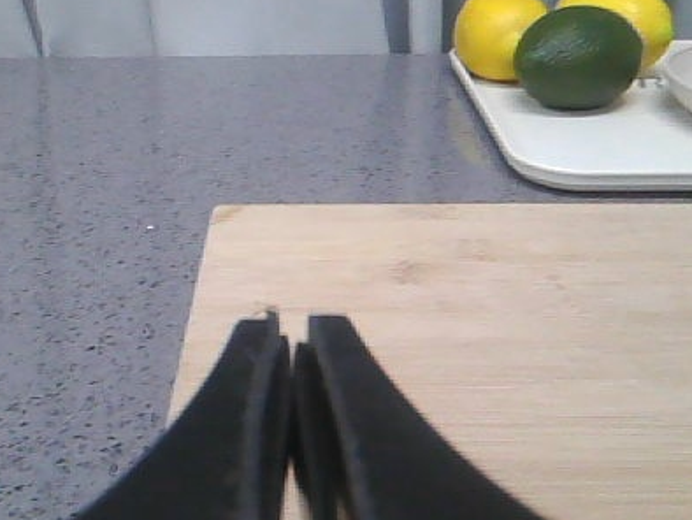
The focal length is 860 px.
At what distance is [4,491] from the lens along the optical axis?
0.825 ft

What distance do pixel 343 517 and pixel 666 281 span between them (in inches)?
11.01

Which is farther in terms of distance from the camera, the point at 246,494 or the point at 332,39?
the point at 332,39

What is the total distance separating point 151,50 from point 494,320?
0.467m

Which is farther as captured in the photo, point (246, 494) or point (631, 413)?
point (631, 413)

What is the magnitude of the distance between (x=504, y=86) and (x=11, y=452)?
43.4cm

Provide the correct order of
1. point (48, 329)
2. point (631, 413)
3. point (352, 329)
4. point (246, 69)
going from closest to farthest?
1. point (352, 329)
2. point (631, 413)
3. point (48, 329)
4. point (246, 69)

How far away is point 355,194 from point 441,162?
6.6 cm

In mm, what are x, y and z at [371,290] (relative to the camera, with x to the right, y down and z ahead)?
(9, 11, 324)

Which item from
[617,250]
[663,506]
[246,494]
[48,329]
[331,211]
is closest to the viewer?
[246,494]

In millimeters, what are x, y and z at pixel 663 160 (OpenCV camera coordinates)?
(171, -55, 479)

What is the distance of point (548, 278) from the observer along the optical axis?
0.335m

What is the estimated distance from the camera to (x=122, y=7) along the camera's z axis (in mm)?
656

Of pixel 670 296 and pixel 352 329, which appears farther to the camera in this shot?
pixel 670 296

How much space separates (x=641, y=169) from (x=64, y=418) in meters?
0.326

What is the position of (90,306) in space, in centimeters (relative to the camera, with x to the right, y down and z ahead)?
(-10.1, 1.9, 34.0)

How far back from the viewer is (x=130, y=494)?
0.075m

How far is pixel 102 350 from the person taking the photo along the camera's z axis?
314mm

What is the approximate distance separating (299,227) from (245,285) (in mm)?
54

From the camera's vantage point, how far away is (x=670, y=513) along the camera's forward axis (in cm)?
23.2

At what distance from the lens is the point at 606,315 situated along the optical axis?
31.4 cm

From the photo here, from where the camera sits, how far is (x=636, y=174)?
1.432 ft

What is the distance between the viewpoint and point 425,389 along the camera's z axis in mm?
273
